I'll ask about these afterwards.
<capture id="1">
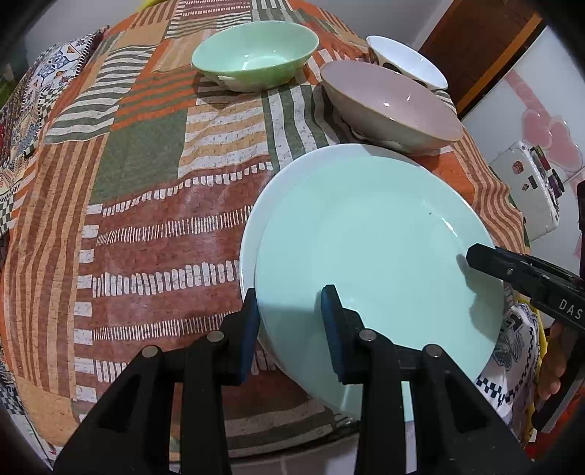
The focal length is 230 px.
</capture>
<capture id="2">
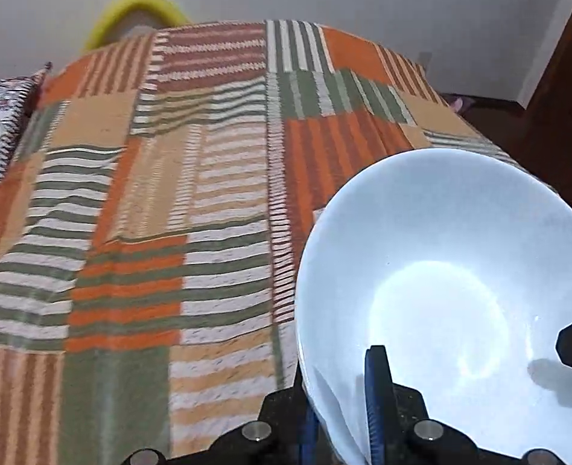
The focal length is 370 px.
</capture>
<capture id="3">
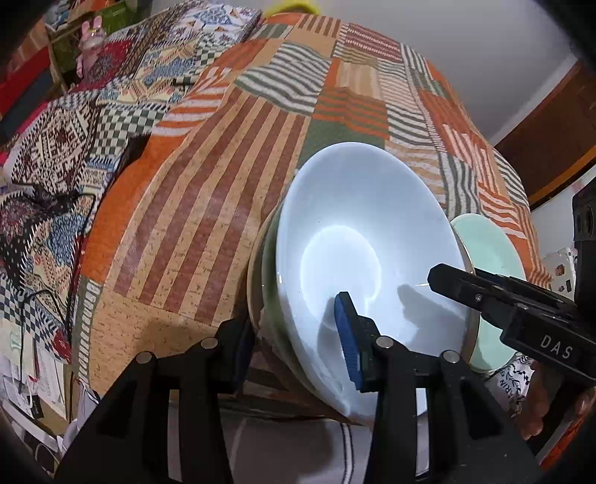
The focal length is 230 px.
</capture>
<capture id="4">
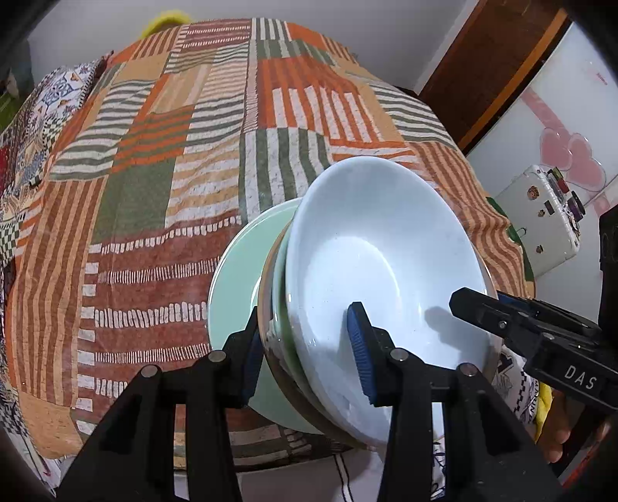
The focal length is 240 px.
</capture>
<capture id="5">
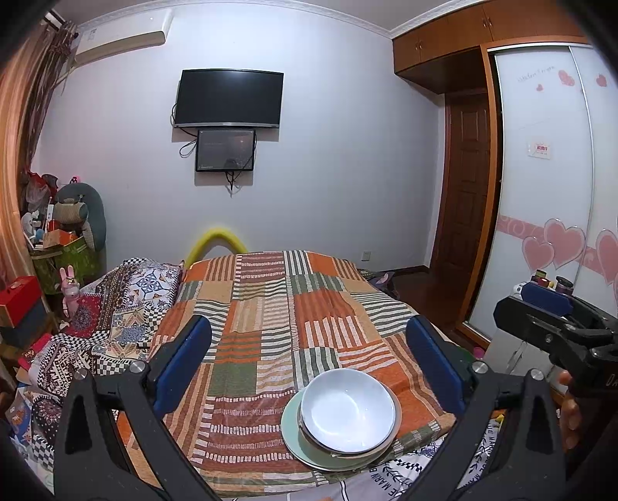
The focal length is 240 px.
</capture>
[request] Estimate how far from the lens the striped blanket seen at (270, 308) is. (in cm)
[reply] By my estimate, the striped blanket seen at (270, 308) is 71.6 centimetres from the camera.
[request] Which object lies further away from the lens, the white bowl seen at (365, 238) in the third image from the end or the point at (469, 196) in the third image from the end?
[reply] Between the point at (469, 196) in the third image from the end and the white bowl seen at (365, 238) in the third image from the end, the one that lies farther from the camera is the point at (469, 196) in the third image from the end.
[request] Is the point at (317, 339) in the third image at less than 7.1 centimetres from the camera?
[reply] No
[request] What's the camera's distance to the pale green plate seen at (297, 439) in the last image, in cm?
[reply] From the lens, the pale green plate seen at (297, 439) in the last image is about 28.6 centimetres away.
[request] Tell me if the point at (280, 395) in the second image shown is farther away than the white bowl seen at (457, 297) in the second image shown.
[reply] No
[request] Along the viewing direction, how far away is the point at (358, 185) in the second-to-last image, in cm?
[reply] Along the camera's viewing axis, the point at (358, 185) in the second-to-last image is 12.5 centimetres out.
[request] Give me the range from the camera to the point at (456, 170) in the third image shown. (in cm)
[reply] By my estimate, the point at (456, 170) in the third image shown is 26.3 centimetres from the camera.
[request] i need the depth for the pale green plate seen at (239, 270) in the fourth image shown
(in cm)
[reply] Looking through the camera, the pale green plate seen at (239, 270) in the fourth image shown is about 17.4 centimetres away.
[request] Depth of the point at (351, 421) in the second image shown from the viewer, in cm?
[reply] From the lens, the point at (351, 421) in the second image shown is about 10.9 centimetres away.
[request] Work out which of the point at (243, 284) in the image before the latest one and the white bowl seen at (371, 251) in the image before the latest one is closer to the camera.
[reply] Measured from the camera, the closer of the point at (243, 284) in the image before the latest one and the white bowl seen at (371, 251) in the image before the latest one is the white bowl seen at (371, 251) in the image before the latest one.
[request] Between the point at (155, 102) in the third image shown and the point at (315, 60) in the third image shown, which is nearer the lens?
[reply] When the point at (315, 60) in the third image shown and the point at (155, 102) in the third image shown are compared by distance to the camera, the closer is the point at (155, 102) in the third image shown.
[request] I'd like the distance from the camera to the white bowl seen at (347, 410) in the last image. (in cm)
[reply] By my estimate, the white bowl seen at (347, 410) in the last image is 31.4 centimetres from the camera.
